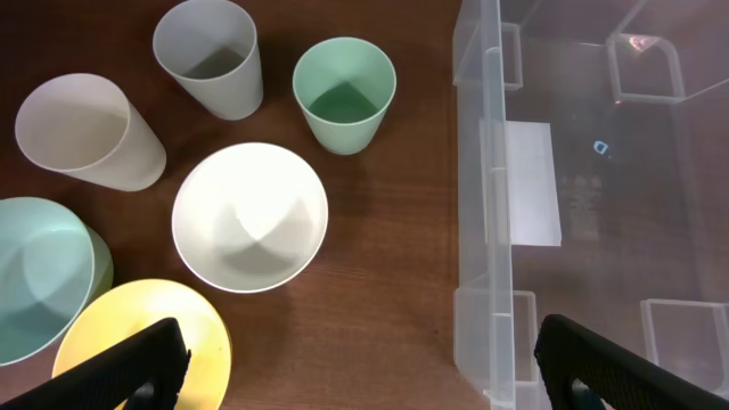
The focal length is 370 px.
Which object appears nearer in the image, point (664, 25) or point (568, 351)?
point (568, 351)

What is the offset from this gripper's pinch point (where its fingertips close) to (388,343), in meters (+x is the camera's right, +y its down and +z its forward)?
(0.021, 0.083, 0.218)

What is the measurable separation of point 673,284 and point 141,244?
1.590 feet

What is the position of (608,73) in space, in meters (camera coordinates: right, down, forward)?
(0.260, -0.142, 0.392)

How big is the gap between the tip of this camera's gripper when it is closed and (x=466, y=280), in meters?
0.213

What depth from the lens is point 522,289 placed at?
13.03 inches

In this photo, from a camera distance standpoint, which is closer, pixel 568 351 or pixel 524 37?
pixel 568 351

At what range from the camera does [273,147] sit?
0.301m

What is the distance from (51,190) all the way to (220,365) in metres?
0.225

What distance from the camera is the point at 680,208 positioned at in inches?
14.11

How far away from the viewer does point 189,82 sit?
0.275 metres

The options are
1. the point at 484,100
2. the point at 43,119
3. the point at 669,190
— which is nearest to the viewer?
the point at 484,100

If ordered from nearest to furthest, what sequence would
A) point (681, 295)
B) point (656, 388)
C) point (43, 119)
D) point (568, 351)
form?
1. point (656, 388)
2. point (568, 351)
3. point (43, 119)
4. point (681, 295)

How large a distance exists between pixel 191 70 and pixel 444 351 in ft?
1.093

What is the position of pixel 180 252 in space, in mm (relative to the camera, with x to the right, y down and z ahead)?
(-139, 35, 277)

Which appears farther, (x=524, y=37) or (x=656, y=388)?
(x=524, y=37)

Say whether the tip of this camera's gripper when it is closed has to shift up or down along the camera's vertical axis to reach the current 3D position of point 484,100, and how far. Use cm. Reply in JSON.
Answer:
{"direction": "up", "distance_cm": 10.2}

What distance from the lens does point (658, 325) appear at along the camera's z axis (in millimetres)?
329

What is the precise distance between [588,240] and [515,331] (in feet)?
0.368

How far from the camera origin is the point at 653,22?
38.0 centimetres

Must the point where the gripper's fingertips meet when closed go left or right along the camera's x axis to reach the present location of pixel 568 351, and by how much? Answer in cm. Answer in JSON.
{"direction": "right", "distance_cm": 4.7}

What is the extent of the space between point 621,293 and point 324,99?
1.070 ft

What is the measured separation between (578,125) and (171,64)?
0.382 meters

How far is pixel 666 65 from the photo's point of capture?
397 millimetres

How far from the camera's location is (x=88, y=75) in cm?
26.7

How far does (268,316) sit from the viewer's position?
1.030 feet

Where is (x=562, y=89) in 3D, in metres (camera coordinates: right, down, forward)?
(0.205, -0.122, 0.384)
